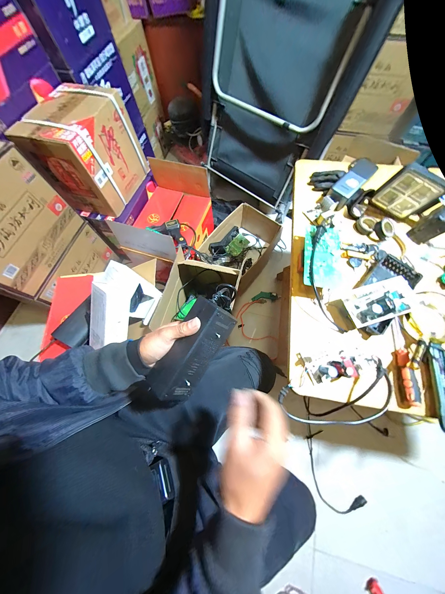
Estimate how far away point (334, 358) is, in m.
0.347
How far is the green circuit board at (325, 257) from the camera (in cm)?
43.0
